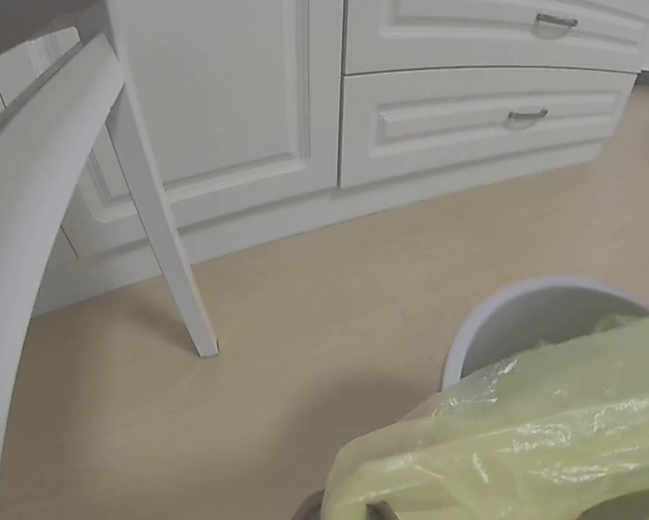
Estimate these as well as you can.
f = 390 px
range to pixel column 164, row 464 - 38.8 cm
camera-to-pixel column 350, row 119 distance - 54.6 cm
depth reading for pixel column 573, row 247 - 65.4 cm
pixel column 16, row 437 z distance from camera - 39.5 cm
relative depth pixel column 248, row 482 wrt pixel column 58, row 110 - 23.0 cm
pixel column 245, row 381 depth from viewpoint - 46.6 cm
